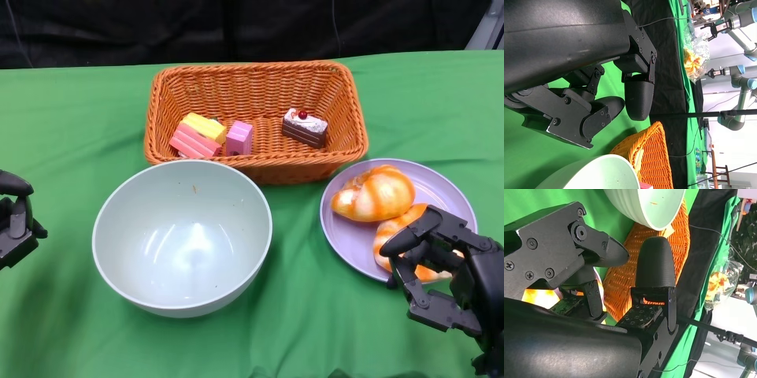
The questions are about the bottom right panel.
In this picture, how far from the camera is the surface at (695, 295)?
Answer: 89.8 cm
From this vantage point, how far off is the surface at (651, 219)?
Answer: 34.8 cm
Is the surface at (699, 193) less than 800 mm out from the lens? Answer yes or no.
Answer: no
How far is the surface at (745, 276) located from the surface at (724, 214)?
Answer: 35.1 cm
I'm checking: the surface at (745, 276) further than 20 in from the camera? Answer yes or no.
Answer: yes
